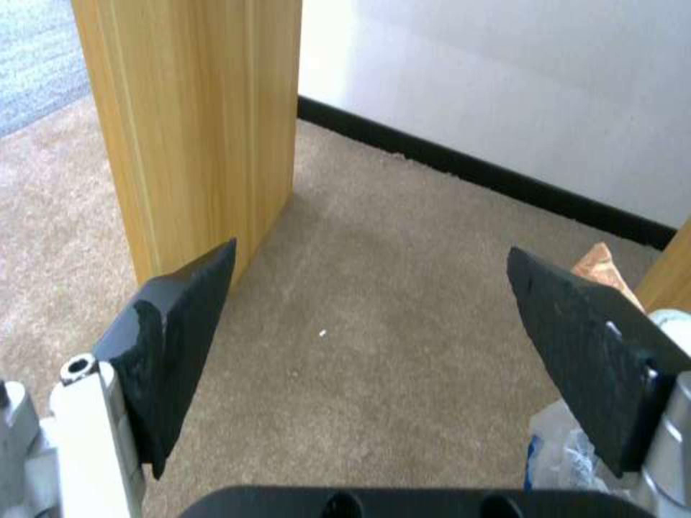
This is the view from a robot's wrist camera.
Input: Assess if the point at (350, 252) is at a larger distance from the camera than the point at (23, 59). Return JSON.
Output: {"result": false}
Input: What distance is the point at (396, 255) from the camera at, in millimetres? Roughly is fine. Return JSON.
Output: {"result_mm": 697}
Input: What is the distance between the camera and the point at (262, 399), in millimetres? Roughly is fine. Return JSON.
Output: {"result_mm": 486}
Input: What is the depth value of the point at (350, 225), in millimetres? Roughly is fine. Return JSON.
Output: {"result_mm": 734}
